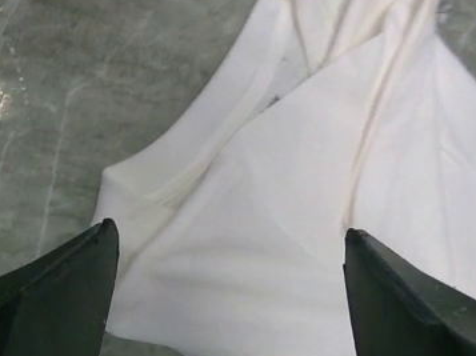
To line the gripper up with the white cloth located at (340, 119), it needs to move 5.8 centimeters right.
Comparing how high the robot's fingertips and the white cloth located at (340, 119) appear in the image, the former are lower.
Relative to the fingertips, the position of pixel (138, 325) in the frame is lower.
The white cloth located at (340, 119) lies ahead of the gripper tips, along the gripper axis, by 14.8 centimeters.
